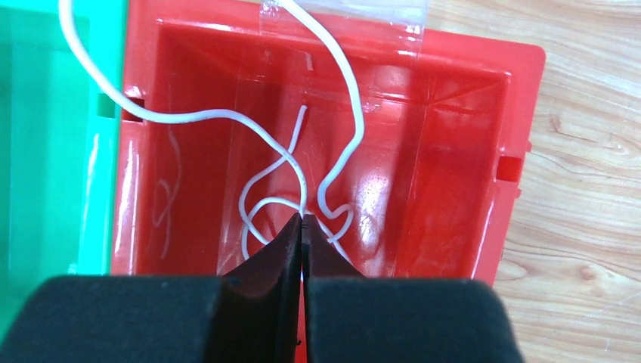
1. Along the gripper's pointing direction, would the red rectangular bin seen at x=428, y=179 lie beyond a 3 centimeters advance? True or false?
False
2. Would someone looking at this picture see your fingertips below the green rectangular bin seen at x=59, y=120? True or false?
True
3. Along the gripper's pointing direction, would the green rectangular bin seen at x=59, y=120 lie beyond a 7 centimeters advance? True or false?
False
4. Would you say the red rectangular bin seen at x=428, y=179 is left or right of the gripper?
Right
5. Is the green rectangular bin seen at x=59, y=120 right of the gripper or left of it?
Left
